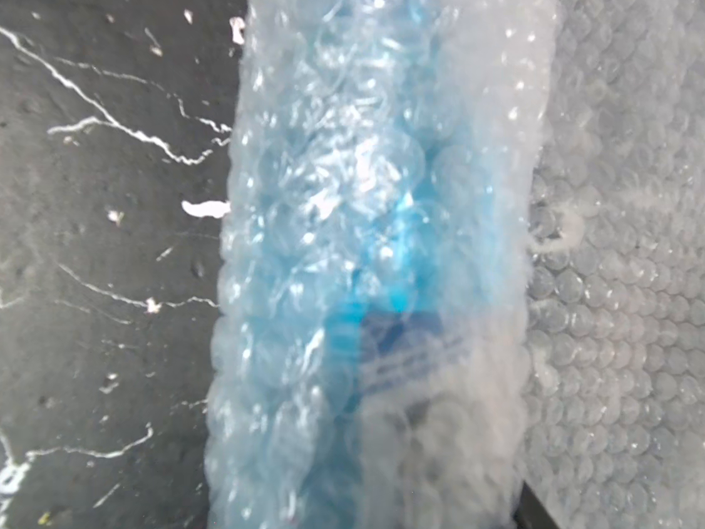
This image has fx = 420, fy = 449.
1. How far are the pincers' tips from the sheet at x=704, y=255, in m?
About 0.147 m from the sheet at x=704, y=255.
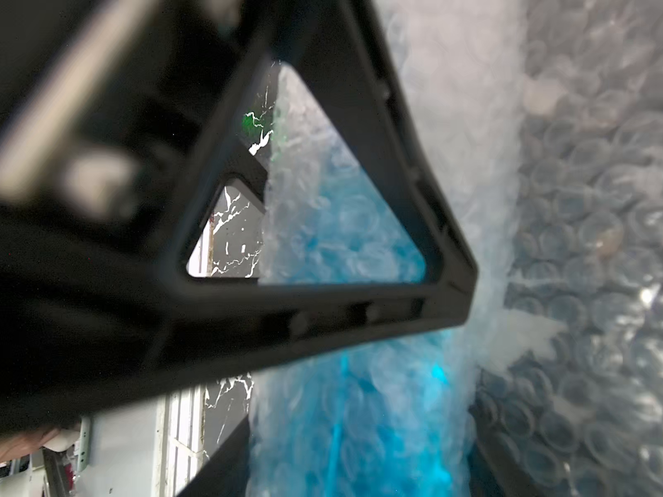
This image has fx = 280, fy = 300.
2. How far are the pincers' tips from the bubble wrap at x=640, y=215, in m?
About 0.096 m from the bubble wrap at x=640, y=215.
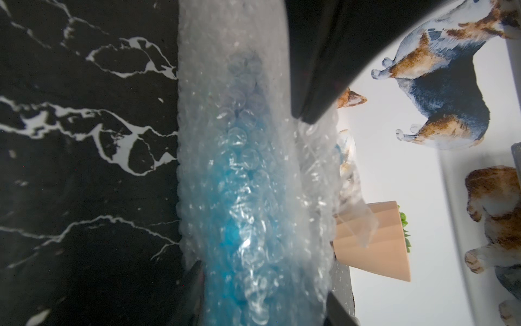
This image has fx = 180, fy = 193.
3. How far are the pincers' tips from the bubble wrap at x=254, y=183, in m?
About 0.044 m from the bubble wrap at x=254, y=183.
